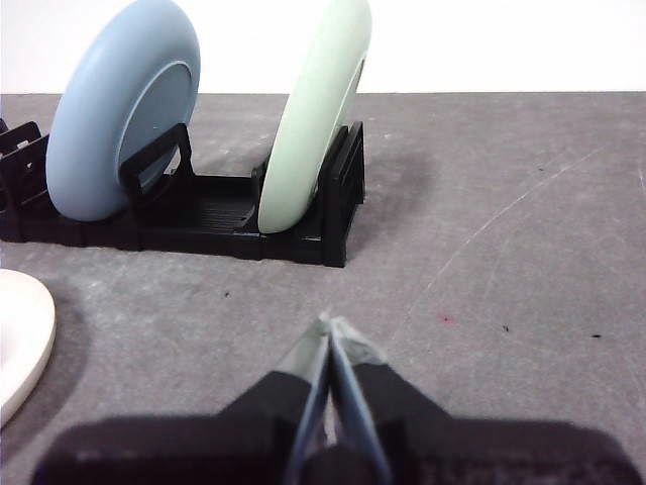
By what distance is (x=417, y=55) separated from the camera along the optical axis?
2.329 feet

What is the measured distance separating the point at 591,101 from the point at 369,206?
422 mm

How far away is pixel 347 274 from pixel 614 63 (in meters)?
0.573

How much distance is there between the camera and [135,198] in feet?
1.264

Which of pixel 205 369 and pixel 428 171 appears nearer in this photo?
pixel 205 369

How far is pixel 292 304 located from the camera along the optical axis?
32.9cm

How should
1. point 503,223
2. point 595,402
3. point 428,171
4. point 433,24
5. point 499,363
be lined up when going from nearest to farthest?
1. point 595,402
2. point 499,363
3. point 503,223
4. point 428,171
5. point 433,24

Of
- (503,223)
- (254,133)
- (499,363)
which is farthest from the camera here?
(254,133)

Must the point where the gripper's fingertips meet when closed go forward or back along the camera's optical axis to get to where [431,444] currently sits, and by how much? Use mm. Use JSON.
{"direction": "back", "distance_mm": 80}

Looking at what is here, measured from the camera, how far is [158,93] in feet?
1.207

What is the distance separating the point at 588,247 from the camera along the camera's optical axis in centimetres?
36.0

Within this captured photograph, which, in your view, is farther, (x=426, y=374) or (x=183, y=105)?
(x=183, y=105)

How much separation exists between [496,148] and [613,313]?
28.5 cm

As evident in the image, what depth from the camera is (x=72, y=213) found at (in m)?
0.361

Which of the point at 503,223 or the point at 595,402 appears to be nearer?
the point at 595,402

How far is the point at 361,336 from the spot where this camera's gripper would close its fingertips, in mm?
169

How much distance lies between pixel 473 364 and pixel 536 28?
1.898 feet

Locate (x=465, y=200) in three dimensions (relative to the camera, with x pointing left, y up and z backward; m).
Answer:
(-0.129, 0.039, -0.436)

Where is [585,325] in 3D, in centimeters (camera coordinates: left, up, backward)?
(-16.2, -5.4, -29.1)

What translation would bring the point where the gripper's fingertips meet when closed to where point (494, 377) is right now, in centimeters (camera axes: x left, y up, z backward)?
(-9.4, -5.2, -13.0)

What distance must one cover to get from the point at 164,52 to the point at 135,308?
0.193 meters

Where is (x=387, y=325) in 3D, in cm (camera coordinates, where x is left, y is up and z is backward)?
(-3.7, -5.7, -30.4)

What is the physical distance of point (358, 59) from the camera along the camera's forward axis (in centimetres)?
30.7

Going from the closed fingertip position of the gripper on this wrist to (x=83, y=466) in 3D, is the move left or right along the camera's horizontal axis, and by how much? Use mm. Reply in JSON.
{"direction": "left", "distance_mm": 28}

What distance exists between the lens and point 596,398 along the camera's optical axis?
247 millimetres

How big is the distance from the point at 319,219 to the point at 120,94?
0.165m

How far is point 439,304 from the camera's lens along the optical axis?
0.318m
